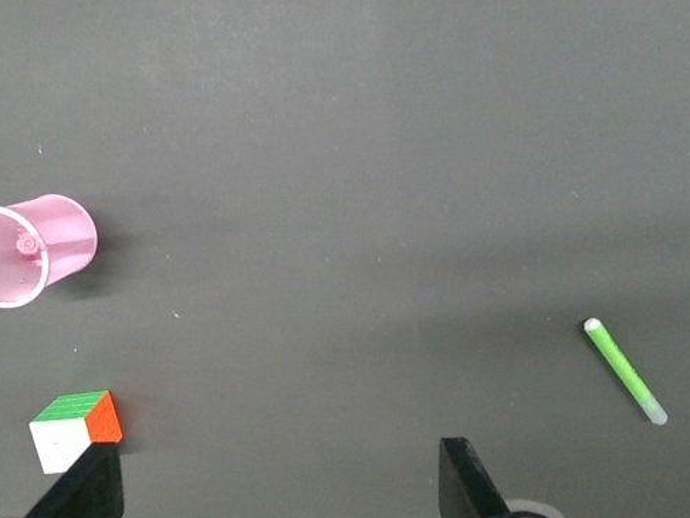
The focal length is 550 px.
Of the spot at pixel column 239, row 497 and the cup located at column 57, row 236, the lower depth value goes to the cup located at column 57, row 236.
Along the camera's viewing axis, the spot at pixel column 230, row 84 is 501 mm out.
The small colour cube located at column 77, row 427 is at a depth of 531 mm.
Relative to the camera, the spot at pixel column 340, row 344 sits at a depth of 560 mm.
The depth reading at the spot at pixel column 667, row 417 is 563 mm.
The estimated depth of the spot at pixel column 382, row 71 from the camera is 494 mm.
